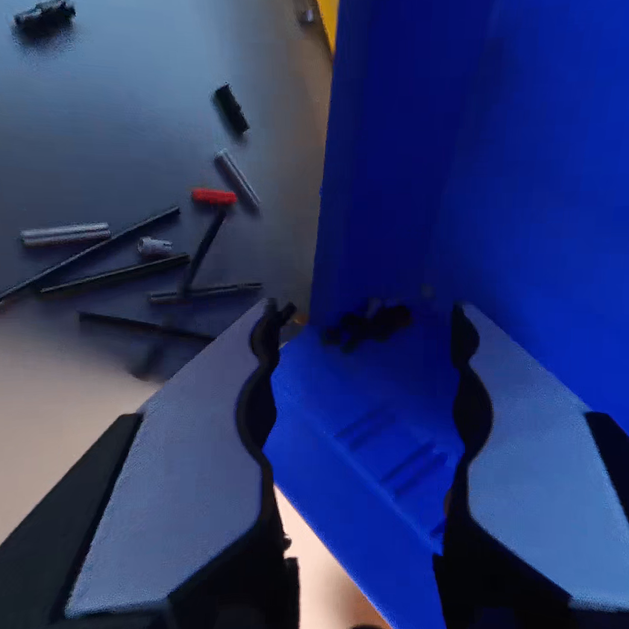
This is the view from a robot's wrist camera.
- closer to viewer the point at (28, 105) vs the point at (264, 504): The point at (264, 504).
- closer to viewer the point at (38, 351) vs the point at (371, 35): The point at (371, 35).
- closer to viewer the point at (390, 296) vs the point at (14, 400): The point at (14, 400).
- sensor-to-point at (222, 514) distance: 7.2 cm.
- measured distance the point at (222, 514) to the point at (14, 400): 10.6 cm.
